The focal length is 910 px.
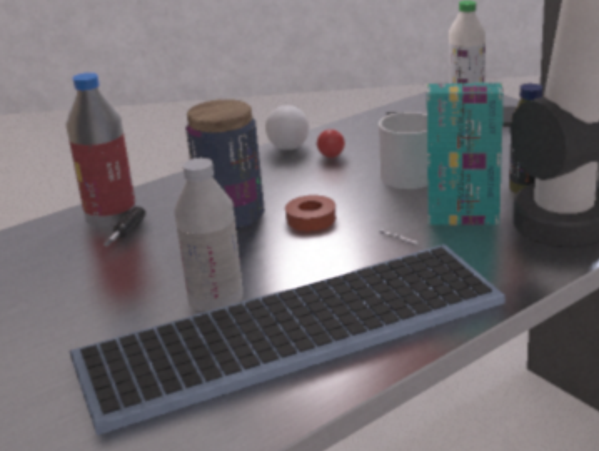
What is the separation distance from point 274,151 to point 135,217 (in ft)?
0.92

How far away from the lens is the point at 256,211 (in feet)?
3.87

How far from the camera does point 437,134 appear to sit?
1.09 m

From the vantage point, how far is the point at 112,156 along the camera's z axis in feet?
3.86

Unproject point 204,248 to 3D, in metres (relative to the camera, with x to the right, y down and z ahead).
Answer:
(-0.099, 0.023, 0.975)

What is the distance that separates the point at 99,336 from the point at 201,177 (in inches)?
7.86

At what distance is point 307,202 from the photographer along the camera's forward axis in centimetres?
119.7

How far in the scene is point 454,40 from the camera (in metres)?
1.50

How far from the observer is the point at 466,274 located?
1.00 m

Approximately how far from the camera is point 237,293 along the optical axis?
1.02 metres

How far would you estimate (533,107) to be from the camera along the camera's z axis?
3.386 feet

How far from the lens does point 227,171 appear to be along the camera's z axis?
3.725 feet

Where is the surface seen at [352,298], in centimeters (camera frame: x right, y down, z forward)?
(5.8, 7.8, 98.1)

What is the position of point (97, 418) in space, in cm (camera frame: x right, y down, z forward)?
(-17.9, 17.2, 84.7)
